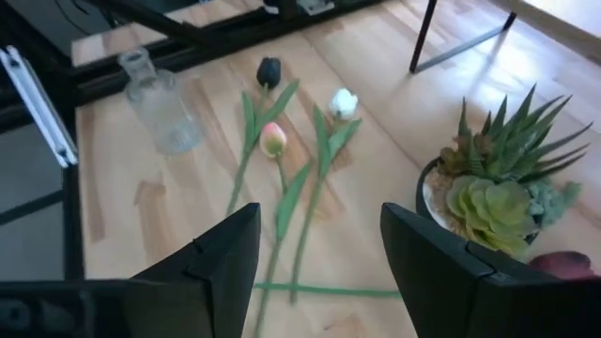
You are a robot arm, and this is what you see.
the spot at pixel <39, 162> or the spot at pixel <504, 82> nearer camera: the spot at pixel <504, 82>
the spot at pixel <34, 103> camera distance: 14.7 inches
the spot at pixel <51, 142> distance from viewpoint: 15.1 inches
